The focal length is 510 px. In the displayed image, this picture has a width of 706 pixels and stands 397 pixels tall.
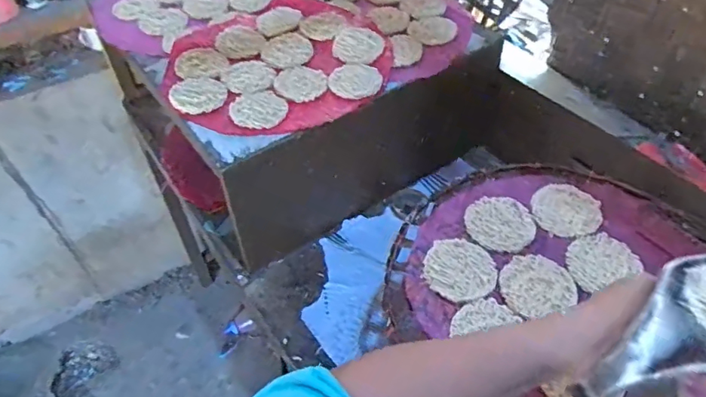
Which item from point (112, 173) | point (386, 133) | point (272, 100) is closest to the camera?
point (272, 100)

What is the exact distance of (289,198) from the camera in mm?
768

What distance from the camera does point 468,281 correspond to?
56.0cm

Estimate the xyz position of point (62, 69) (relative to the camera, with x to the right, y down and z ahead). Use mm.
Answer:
(-667, -295, 1170)

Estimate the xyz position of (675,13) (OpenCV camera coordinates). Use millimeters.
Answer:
(505, -289, 799)

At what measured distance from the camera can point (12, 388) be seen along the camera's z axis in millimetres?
1513

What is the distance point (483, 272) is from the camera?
567mm

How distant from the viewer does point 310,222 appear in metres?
0.827

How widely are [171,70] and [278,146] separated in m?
0.243

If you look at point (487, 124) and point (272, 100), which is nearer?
point (272, 100)

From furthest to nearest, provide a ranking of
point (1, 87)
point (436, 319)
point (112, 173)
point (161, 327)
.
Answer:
point (161, 327), point (112, 173), point (1, 87), point (436, 319)

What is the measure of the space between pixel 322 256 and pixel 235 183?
23.0 cm

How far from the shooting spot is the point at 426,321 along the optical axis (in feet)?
1.743

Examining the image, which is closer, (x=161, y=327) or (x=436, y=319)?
(x=436, y=319)

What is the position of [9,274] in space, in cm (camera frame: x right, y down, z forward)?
(-94.5, 20.9, 140.3)

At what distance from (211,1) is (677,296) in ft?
2.868

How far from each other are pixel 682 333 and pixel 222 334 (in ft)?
4.682

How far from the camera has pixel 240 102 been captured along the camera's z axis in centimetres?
73.7

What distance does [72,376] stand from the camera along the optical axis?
1.475 metres

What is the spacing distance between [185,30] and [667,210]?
774 mm

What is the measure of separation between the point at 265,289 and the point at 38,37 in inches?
31.90

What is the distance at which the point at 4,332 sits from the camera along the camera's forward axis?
4.766 feet

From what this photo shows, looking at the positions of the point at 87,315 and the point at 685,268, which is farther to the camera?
the point at 87,315
